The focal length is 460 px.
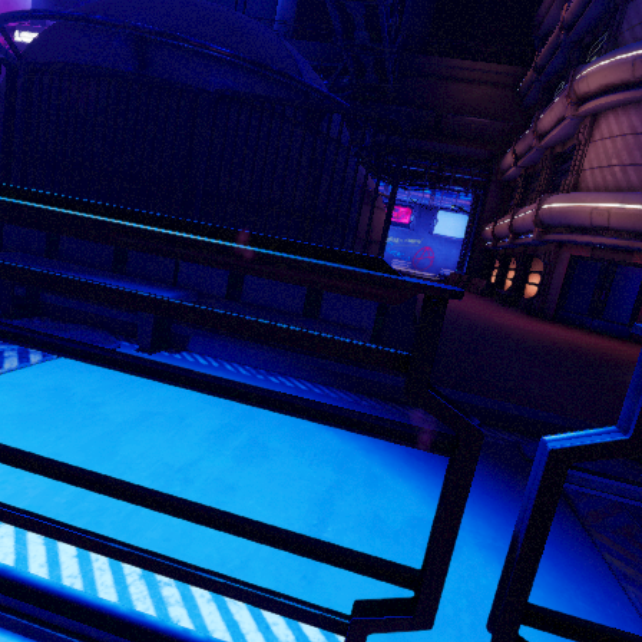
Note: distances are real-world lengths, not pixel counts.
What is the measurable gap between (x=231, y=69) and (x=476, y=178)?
32.2 meters

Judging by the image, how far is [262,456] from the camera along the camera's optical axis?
299 cm

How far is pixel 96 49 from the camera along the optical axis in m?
7.05

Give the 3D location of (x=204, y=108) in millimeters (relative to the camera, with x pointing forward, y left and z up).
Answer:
(7025, 1786, 3247)

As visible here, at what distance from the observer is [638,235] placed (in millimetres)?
14615

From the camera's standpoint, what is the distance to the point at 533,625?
107 cm

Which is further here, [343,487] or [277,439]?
[277,439]

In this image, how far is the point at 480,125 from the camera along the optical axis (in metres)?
28.7

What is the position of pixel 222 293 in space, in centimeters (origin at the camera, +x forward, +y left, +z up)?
(563, 121, 34)

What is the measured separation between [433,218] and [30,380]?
5170 centimetres

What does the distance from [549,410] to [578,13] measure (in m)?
22.4

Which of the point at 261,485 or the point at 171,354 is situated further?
the point at 171,354

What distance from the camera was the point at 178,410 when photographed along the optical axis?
344 centimetres

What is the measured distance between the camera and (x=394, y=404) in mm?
4530

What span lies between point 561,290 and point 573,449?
736 inches

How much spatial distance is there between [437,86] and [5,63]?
31079mm

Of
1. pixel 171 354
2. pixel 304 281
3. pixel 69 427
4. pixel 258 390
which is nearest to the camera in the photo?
pixel 304 281

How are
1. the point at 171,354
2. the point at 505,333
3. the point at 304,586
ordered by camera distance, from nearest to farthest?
the point at 304,586
the point at 171,354
the point at 505,333

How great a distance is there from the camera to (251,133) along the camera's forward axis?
7.32 meters

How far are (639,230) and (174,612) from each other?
1700 centimetres

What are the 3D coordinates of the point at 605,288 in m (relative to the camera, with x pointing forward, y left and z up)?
(16.26, -10.08, 1.14)

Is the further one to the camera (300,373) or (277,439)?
(300,373)

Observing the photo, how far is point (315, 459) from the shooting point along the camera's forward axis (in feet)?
10.1
